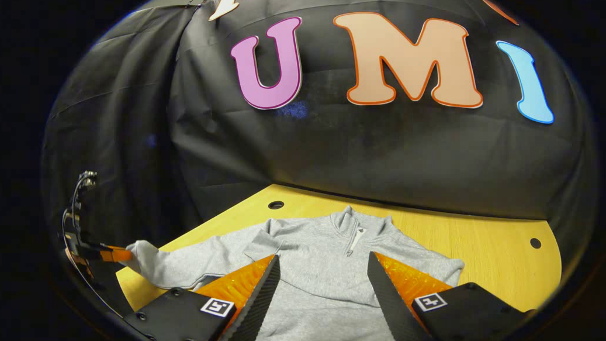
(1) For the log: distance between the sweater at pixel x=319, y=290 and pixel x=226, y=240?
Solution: 12.4 in
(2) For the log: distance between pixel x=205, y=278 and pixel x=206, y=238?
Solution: 8.2 in
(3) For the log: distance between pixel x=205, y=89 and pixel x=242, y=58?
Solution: 9.1 in
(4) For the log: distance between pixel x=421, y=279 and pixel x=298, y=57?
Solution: 23.2 in
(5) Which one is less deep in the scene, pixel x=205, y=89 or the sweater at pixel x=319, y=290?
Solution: the sweater at pixel x=319, y=290
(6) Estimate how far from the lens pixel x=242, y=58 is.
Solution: 20.3 in
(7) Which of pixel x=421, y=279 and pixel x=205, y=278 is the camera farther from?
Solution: pixel x=205, y=278
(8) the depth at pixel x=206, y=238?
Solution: 19.3 in
